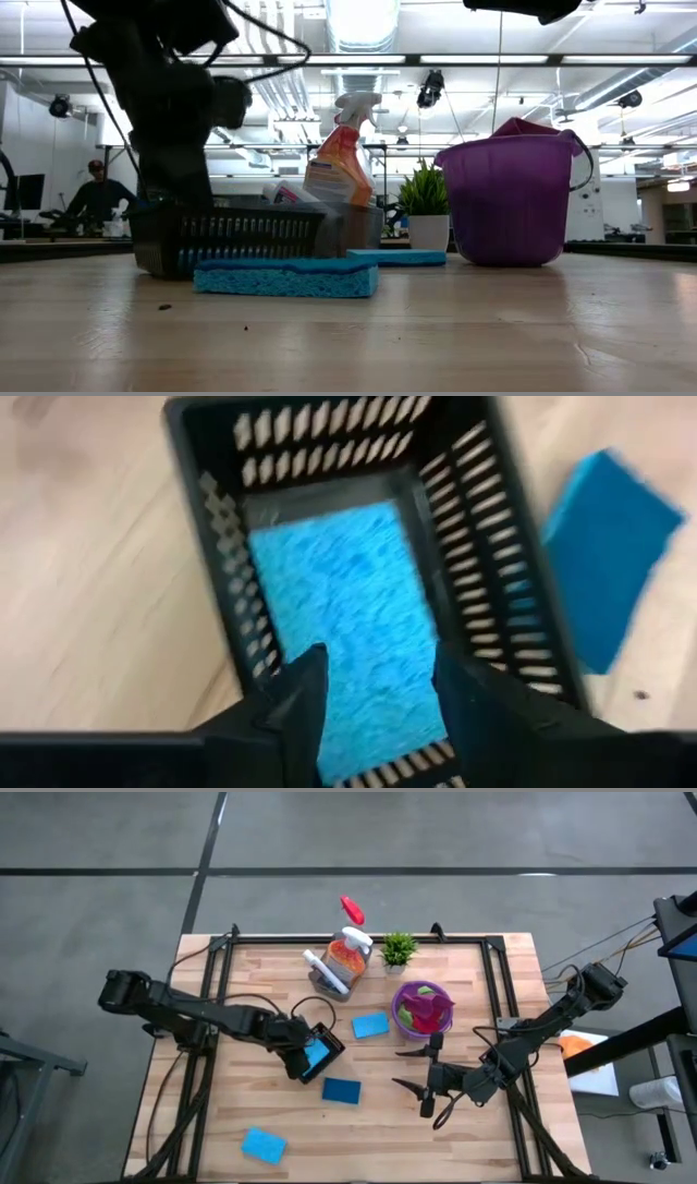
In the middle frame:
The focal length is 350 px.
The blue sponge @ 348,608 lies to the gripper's left.
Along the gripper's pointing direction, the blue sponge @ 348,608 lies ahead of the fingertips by 0.03 m.
